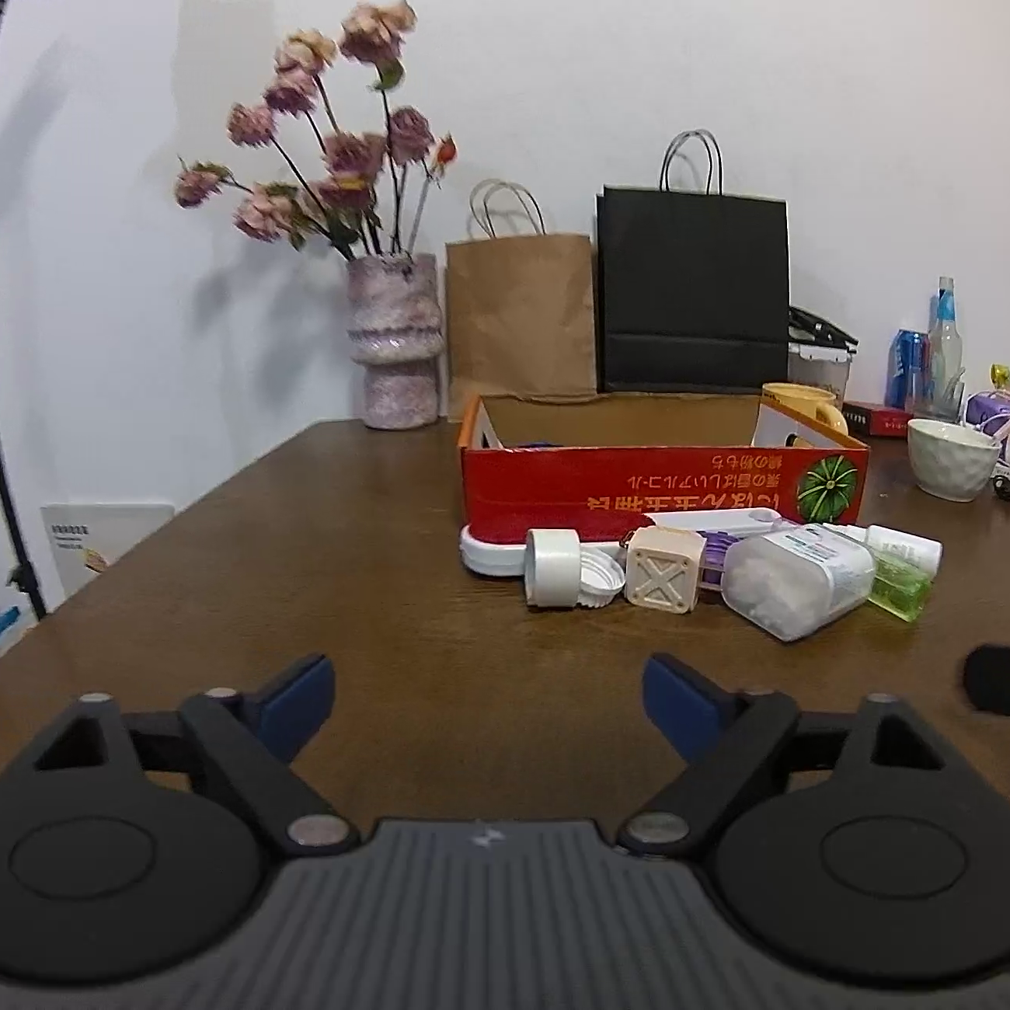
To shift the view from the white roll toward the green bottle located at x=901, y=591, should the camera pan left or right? Right
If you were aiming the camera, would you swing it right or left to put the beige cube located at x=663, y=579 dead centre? Right
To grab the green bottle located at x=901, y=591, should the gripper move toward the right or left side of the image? Right
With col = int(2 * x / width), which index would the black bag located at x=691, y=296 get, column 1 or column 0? Column 1
